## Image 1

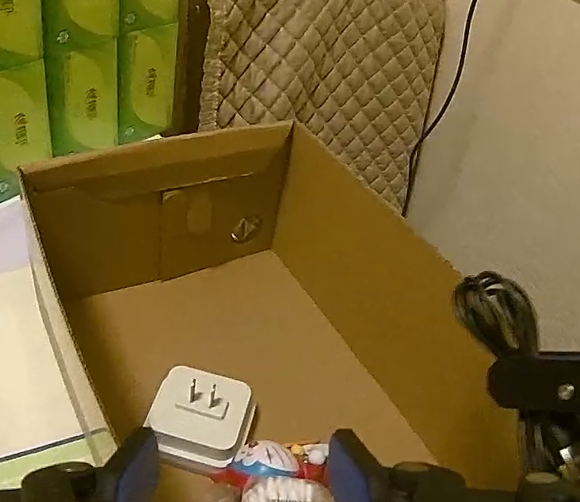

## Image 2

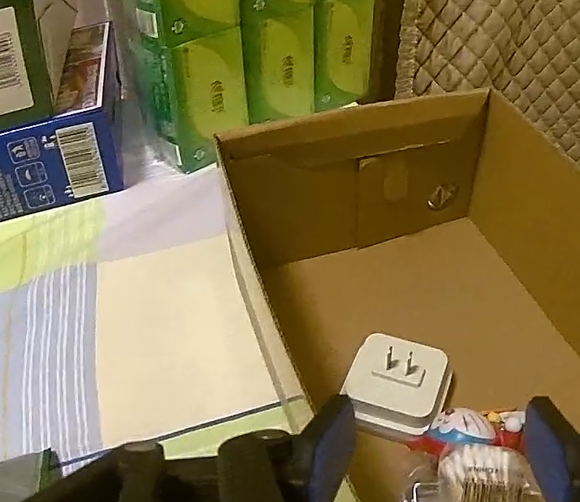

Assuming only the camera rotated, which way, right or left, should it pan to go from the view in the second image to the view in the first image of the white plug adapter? right
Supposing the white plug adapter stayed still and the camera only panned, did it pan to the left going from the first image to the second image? yes
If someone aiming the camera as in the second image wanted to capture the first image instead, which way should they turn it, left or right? right
